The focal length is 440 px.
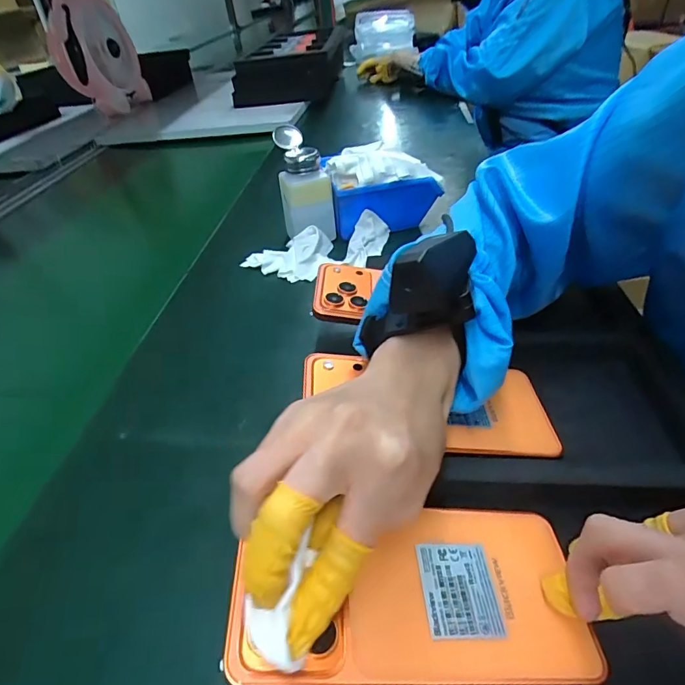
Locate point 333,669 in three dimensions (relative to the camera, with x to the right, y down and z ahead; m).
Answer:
(-0.004, 0.130, 0.181)

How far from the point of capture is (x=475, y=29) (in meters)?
1.004

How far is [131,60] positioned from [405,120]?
663 millimetres

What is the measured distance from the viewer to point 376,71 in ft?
3.548

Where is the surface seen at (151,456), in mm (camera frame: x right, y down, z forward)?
(-133, 79, 309)

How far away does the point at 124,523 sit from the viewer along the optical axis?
0.893ft

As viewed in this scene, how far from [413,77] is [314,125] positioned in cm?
26.0

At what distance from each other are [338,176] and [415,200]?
9.5 centimetres

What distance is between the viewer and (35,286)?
0.700 m

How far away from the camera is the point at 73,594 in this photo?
0.242 meters

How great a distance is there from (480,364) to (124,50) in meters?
1.145

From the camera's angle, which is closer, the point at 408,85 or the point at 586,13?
the point at 586,13

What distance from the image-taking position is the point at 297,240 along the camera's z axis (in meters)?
0.499

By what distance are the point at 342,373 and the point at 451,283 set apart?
10.5 centimetres

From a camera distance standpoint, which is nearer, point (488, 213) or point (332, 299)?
point (488, 213)

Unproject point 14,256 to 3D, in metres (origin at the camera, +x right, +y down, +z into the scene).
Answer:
(-0.512, -0.134, 0.678)

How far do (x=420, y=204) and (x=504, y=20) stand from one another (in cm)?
59.8

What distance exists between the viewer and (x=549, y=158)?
0.980ft

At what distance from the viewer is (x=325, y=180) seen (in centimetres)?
48.1

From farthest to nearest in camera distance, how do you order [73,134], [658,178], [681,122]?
[73,134] > [658,178] > [681,122]

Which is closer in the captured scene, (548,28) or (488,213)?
(488,213)

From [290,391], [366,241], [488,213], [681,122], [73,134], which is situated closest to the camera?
[681,122]

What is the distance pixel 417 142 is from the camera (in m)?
0.773
